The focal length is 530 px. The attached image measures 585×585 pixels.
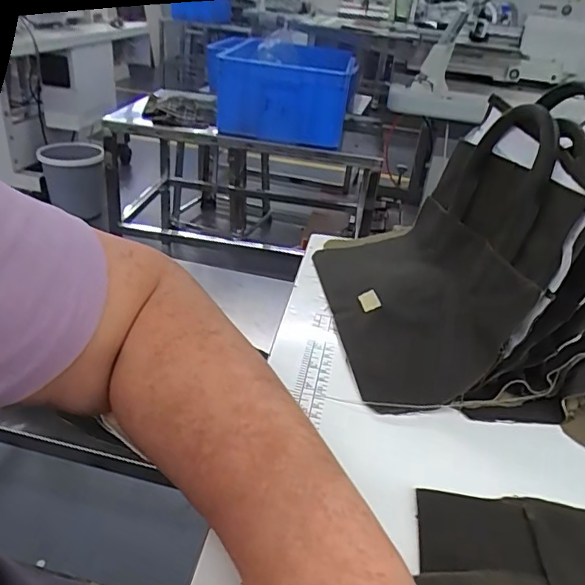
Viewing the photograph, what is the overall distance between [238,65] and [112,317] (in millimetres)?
1389

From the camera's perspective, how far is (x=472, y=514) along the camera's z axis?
0.308 meters

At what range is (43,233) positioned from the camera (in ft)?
0.869

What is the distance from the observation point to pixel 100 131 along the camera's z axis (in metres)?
2.526

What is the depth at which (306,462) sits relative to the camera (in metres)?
0.244

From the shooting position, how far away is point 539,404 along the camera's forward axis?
384 millimetres

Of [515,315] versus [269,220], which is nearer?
[515,315]

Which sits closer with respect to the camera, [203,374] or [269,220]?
[203,374]

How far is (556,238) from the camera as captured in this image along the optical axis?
351 mm

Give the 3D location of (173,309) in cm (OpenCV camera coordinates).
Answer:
(-6.6, 1.0, 29.5)

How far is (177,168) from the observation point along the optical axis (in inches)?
85.49

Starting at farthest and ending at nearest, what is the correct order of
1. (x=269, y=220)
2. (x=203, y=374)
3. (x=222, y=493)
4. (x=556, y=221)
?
1. (x=269, y=220)
2. (x=556, y=221)
3. (x=203, y=374)
4. (x=222, y=493)

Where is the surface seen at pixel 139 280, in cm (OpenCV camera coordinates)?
(-8.5, -0.7, 29.7)

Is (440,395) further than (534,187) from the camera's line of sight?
No

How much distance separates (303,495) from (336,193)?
2.531 metres

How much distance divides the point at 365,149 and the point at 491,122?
3.416 feet

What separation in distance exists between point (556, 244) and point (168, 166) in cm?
188.8

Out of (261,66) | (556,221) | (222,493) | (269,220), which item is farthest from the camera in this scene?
(269,220)

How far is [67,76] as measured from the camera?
85.62 inches

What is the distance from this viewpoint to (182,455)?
0.261 m

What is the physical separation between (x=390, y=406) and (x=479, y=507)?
8.8cm

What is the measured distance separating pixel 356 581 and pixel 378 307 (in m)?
0.281

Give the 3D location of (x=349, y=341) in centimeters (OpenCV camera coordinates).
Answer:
(4.7, 4.0, 43.3)
